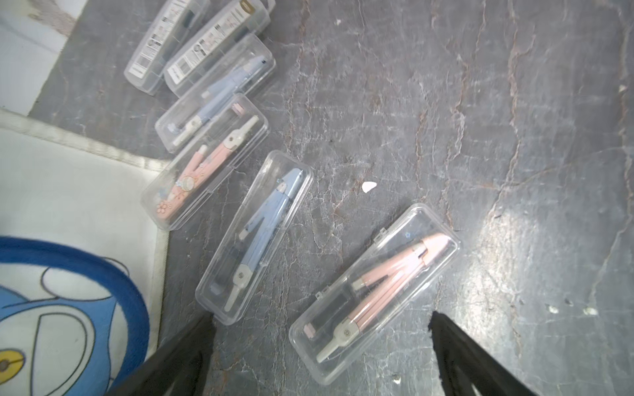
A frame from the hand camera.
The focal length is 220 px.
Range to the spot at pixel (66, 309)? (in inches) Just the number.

6

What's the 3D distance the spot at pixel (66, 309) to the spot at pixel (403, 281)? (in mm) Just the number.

247

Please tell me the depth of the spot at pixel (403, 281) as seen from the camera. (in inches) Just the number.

7

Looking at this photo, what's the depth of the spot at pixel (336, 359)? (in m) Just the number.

0.17

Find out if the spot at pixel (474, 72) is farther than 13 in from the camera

no

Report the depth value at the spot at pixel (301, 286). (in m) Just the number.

0.18

